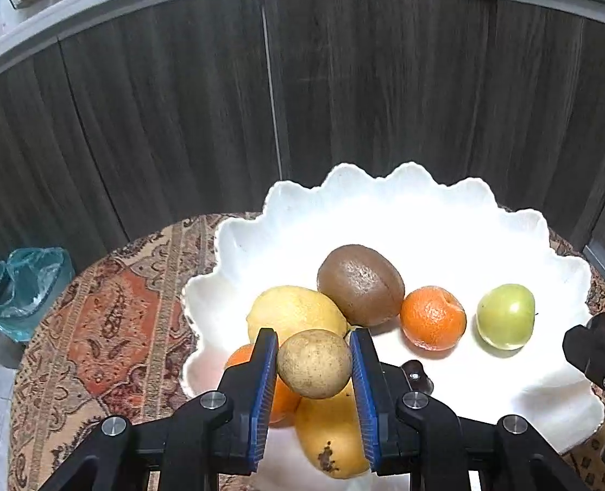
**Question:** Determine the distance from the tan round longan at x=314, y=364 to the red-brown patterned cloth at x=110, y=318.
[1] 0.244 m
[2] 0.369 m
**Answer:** 1

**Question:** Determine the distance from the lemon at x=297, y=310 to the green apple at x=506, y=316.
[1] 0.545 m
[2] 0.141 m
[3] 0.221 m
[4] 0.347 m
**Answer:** 2

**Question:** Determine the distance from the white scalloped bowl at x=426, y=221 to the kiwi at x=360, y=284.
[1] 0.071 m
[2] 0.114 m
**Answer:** 2

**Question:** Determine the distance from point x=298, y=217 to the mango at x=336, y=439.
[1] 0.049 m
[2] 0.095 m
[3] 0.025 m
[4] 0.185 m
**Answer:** 4

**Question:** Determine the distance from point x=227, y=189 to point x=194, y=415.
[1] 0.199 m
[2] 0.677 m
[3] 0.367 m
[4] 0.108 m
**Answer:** 2

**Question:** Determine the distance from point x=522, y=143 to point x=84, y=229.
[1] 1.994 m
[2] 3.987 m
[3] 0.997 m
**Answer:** 3

